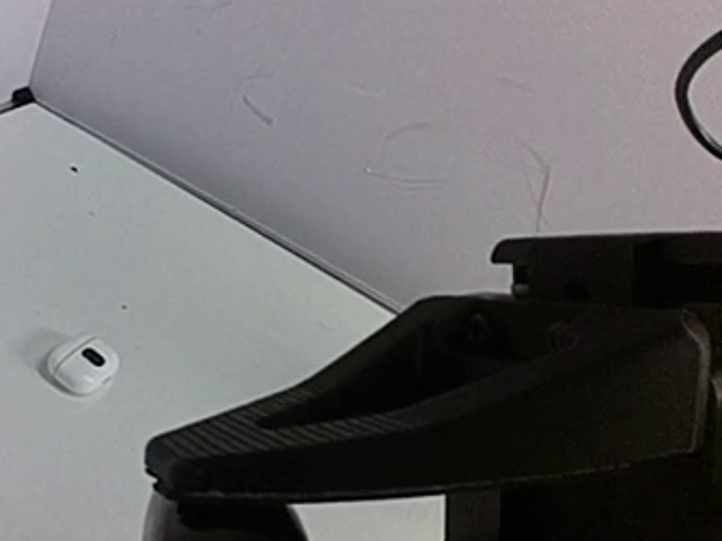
Estimate how far from the lens point <108, 119> is. Use mm. A rough figure will do. Format: JSON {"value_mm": 864}
From the camera, how far is point <682, 244> in mm? A rough figure will do. Format: JSON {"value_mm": 123}
depth of point <248, 50>
Use mm. A rough figure will do. Format: JSON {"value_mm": 790}
Tell me the distance between point <108, 119> and point <682, 244>. Use mm. A rough figure will do. Format: JSON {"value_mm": 849}
Quick one: depth of point <242, 292> in mm? A rough figure will do. Format: JSON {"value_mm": 722}
From where this photo was taken, how far away is point <296, 205> in mm? A rough figure will do. Format: JSON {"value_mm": 858}
In this picture, how far from the camera is point <389, 182> in mm? A rough figure will do. Format: JSON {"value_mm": 818}
What's the z-distance of point <391, 61> from the camera in mm? A rough figure will do. Format: JSON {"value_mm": 761}
